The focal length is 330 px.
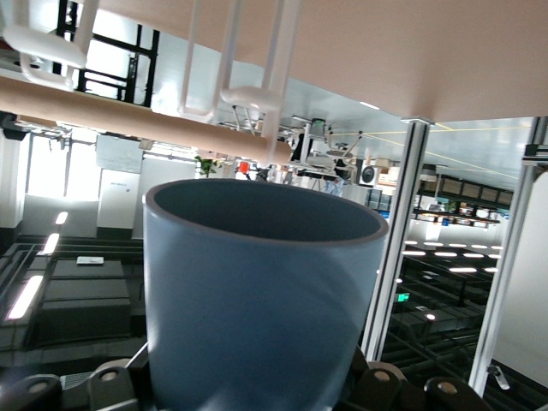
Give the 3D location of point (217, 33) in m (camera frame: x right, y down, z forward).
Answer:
(-0.083, -0.244, 0.459)

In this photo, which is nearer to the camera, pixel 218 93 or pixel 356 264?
pixel 356 264

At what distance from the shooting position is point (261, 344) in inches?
3.24

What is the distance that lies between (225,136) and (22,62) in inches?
4.04

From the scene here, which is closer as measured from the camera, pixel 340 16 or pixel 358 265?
pixel 358 265

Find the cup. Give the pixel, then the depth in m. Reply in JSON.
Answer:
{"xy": [256, 300], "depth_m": 0.079}

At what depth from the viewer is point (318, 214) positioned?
133 mm

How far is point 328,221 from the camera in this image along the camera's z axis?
131mm

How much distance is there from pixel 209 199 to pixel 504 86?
527 millimetres

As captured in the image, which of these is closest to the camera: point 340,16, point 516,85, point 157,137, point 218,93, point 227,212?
point 227,212

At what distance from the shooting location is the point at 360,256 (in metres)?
0.085

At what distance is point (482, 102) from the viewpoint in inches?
22.26

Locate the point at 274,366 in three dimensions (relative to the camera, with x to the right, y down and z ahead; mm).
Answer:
(-1, 41, 85)

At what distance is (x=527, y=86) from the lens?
462 mm

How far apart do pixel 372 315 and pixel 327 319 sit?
86.0 centimetres

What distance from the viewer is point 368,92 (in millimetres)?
619

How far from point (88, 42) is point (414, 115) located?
2.339 ft

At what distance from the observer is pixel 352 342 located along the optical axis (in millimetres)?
100
